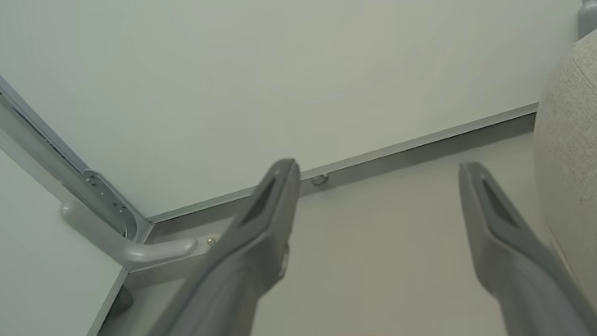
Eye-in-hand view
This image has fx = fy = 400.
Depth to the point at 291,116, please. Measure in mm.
737 millimeters
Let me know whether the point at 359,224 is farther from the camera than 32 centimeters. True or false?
true
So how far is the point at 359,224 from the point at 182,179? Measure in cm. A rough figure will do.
38 centimeters
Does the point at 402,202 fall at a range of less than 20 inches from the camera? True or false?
false
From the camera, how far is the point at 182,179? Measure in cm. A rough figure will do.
87 centimeters
